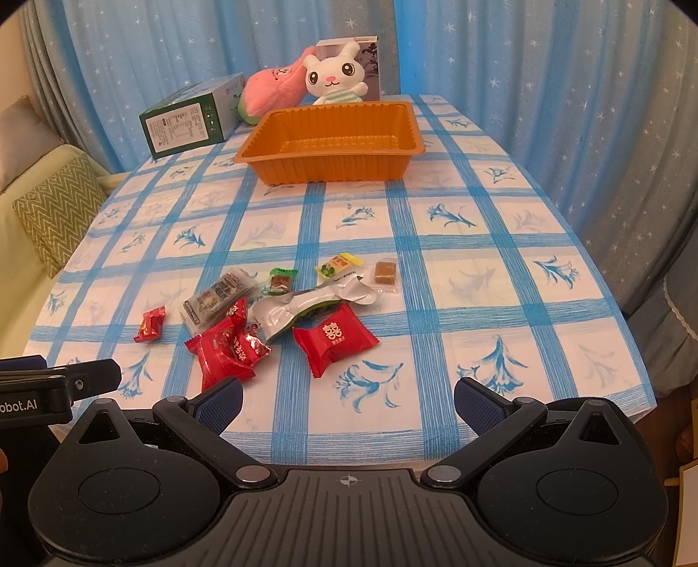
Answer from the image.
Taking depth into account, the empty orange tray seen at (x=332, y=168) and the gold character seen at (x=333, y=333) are 27.7 centimeters apart.
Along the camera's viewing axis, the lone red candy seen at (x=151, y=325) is 29.9 centimeters out.
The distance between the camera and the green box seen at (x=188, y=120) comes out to 58.4 centimeters.
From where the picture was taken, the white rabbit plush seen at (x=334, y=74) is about 52.9 centimeters away.
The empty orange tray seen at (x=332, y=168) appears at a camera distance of 44.0 centimeters.
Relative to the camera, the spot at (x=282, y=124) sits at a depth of 54.6 centimeters.
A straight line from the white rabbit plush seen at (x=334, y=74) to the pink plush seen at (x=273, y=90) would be 16.4 centimeters long.
